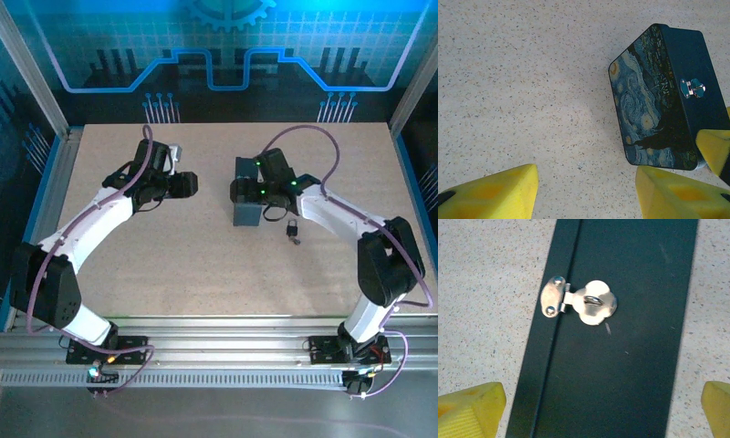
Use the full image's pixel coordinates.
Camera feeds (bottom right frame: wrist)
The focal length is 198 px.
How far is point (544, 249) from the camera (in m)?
0.27
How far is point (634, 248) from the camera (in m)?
0.10
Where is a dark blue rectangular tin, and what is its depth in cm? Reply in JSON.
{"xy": [639, 271], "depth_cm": 9.7}
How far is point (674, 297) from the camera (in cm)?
9.1
